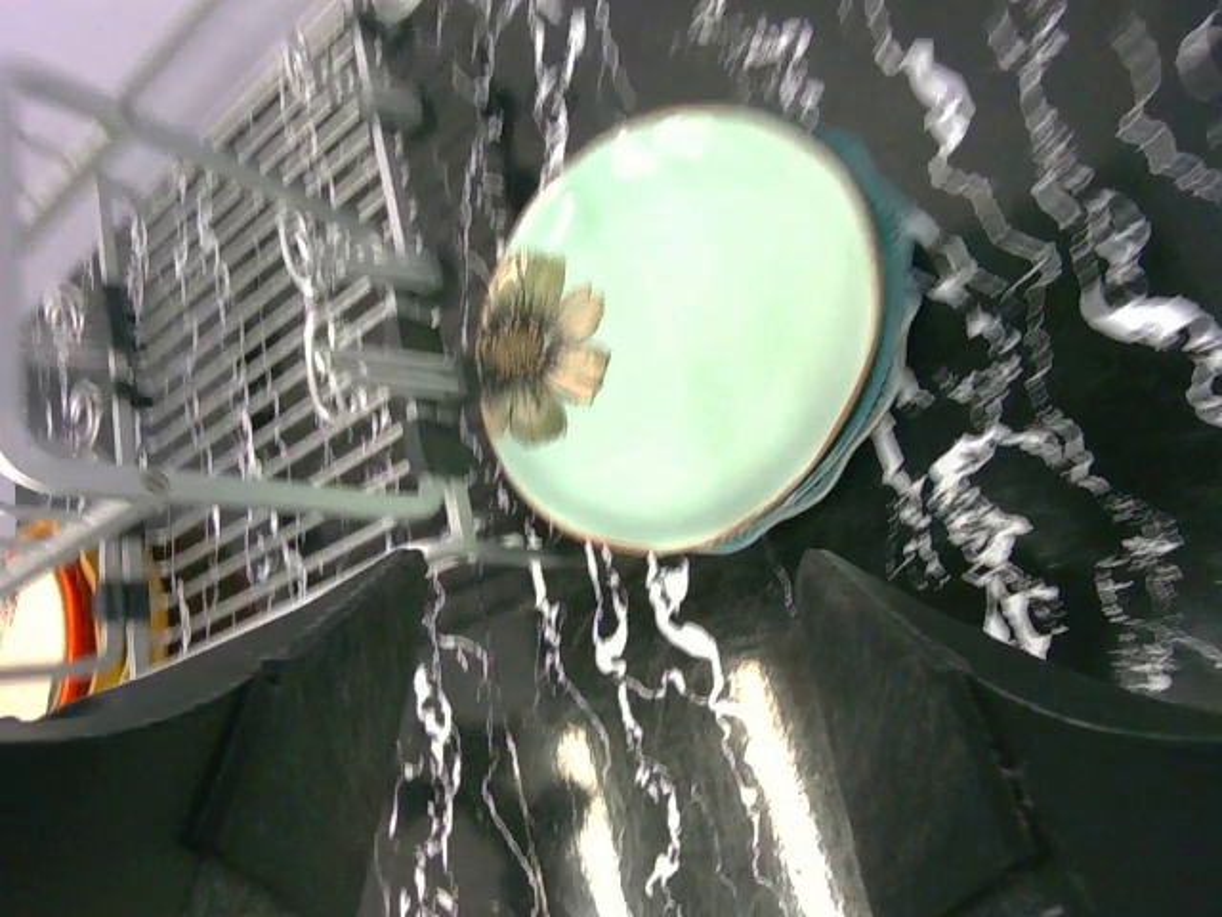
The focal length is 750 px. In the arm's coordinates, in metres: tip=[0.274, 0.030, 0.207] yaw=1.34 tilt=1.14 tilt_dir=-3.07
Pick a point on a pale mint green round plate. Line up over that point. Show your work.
Pale mint green round plate: at (680, 319)
Spot straight below the gripper: (866, 583)
Error right in the picture ≈ -0.069 m
Error up in the picture ≈ 0.120 m
Picture right, in the arm's axes = (cos(yaw), sin(yaw)) = (cos(1.34), sin(1.34)) = (0.229, 0.973)
Picture up, in the arm's axes = (-sin(yaw), cos(yaw)) = (-0.973, 0.229)
Move = error right × picture right + error up × picture up = -0.069 × (0.229, 0.973) + 0.120 × (-0.973, 0.229) = (-0.133, -0.040) m
Goal = tip + move = (0.274, 0.030) + (-0.133, -0.040) = (0.141, -0.010) m
Length of the move = √((-0.133)² + (-0.040)²) = 0.139 m
Already lined up (within 0.02 m)? 0.139 ≥ 0.02, so no
